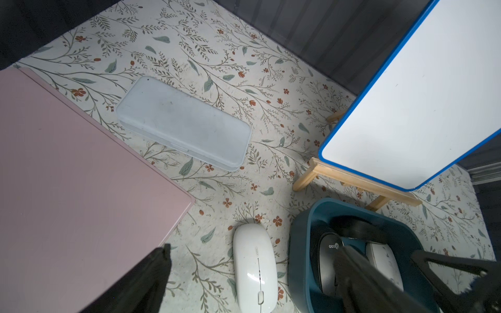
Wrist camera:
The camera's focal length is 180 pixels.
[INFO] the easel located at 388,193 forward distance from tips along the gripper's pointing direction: 178 millimeters.
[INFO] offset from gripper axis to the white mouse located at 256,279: Right: 8 millimeters, down: 154 millimeters.
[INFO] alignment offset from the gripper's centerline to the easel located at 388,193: Right: 237 millimeters, down: 101 millimeters.
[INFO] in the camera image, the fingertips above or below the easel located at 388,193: Below.
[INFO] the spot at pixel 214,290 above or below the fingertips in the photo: Below.
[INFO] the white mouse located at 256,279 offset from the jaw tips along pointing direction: 76 millimeters.
